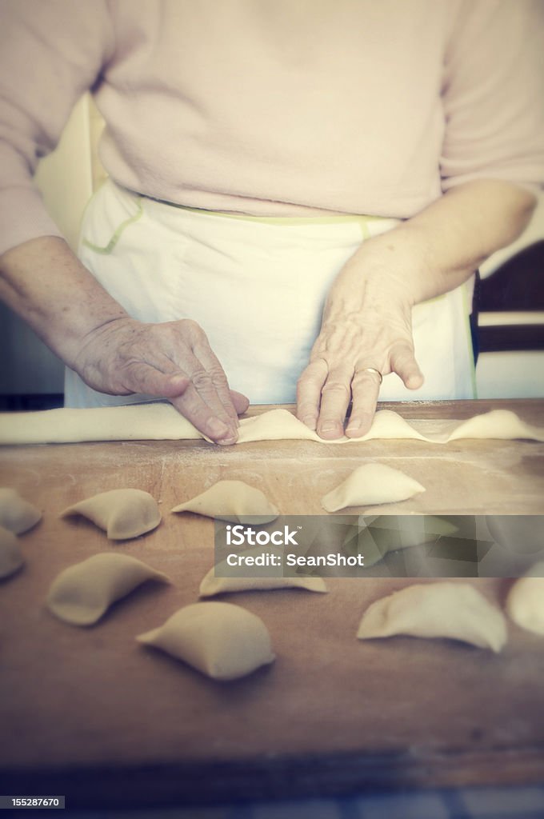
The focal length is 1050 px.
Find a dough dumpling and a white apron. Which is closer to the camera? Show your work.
Dough dumpling: at (436, 615), depth ≈ 62.8 cm
White apron: at (251, 292), depth ≈ 91.9 cm
Compare the depths: 62.8 < 91.9
Closer: dough dumpling
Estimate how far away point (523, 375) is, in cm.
98.7
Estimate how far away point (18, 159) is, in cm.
87.1
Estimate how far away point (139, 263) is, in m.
0.926
